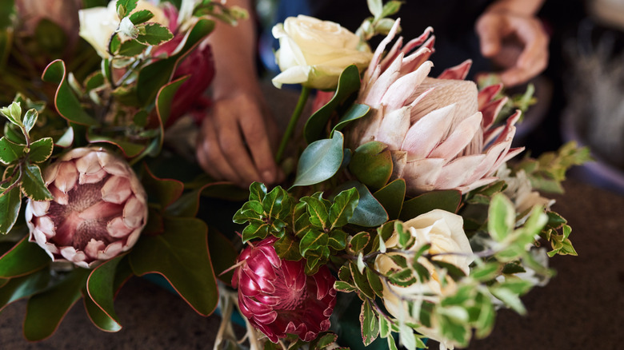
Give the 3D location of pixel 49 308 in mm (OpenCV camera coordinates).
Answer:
(-260, 132, 438)

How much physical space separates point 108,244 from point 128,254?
0.05m

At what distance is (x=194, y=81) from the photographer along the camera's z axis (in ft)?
1.63

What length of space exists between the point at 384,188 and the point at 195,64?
263mm

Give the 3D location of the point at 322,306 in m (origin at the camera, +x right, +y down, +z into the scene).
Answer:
(0.01, 0.11, 0.36)

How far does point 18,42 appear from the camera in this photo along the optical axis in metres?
0.59

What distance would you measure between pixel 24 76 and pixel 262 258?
0.49 meters

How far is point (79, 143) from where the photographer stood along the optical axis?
0.43 meters

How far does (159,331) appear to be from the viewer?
1.70 ft

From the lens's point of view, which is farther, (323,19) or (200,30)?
(323,19)

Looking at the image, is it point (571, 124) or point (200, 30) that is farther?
point (571, 124)

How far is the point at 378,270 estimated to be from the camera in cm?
33

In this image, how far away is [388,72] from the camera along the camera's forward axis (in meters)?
0.35

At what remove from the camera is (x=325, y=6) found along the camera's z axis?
0.96 meters

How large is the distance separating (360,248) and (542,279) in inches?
12.9

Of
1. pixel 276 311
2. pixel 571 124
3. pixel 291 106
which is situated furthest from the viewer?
pixel 571 124

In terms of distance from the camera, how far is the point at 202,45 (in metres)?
0.52

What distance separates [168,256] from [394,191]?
0.23 metres

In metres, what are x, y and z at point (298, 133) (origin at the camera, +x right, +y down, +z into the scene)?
(-0.02, -0.05, 0.58)

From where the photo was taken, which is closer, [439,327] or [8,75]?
[439,327]

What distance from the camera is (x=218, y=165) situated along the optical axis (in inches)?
19.5

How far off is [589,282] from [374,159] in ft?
1.47

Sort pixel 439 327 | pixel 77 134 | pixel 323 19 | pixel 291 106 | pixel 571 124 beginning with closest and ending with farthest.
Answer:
1. pixel 439 327
2. pixel 77 134
3. pixel 291 106
4. pixel 323 19
5. pixel 571 124
